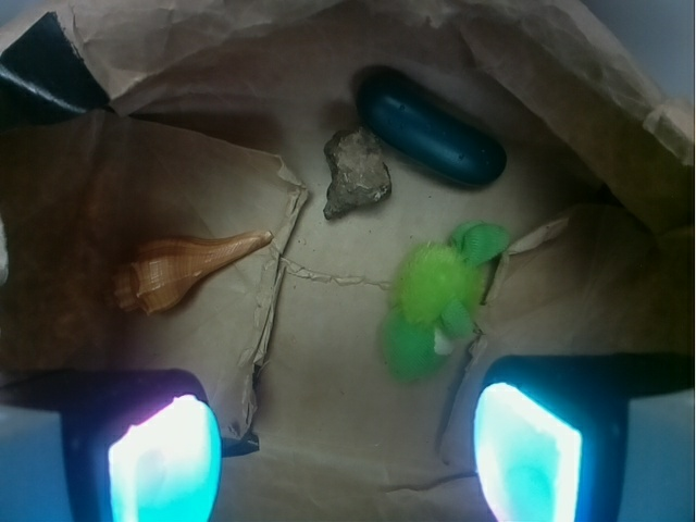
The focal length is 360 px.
dist the surface at x=656, y=111 to the surface at x=280, y=458 = 21 centimeters
depth to the surface at x=524, y=83 = 12 centimeters
est. distance the surface at x=586, y=107 to the surface at x=418, y=36 = 7 centimeters
the surface at x=586, y=107 observed depth = 10 centimeters
